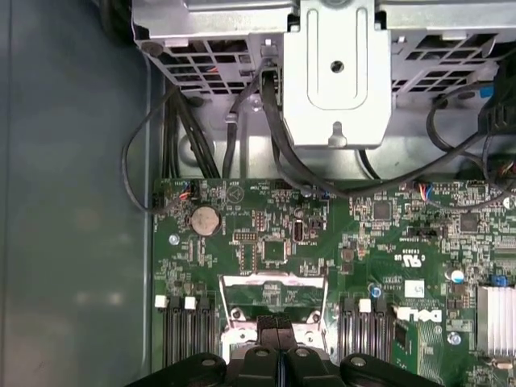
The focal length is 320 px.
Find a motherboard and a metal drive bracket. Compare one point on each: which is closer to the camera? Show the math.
Motherboard: pixel (397, 278), depth ≈ 21.8 cm
Metal drive bracket: pixel (337, 105), depth ≈ 14.3 cm
Depths: 14.3 < 21.8
Closer: metal drive bracket
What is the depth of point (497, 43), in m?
0.16
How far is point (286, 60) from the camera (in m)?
0.15
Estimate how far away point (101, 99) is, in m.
0.17
